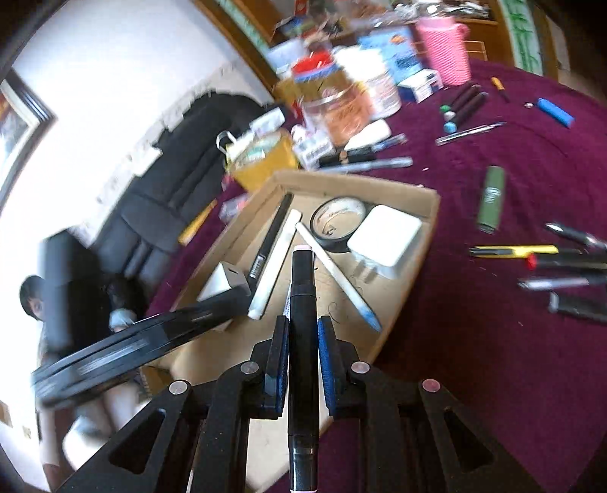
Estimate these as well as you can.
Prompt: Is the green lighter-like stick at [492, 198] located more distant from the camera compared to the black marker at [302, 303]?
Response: yes

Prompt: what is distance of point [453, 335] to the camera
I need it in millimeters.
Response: 132 mm.

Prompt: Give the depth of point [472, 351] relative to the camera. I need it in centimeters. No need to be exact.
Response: 12 cm or so.

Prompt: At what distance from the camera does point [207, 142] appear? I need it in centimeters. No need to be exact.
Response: Its depth is about 107 cm.

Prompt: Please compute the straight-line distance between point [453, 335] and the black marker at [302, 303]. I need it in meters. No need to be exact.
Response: Looks like 0.11 m.

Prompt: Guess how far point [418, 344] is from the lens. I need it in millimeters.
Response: Depth: 142 mm.

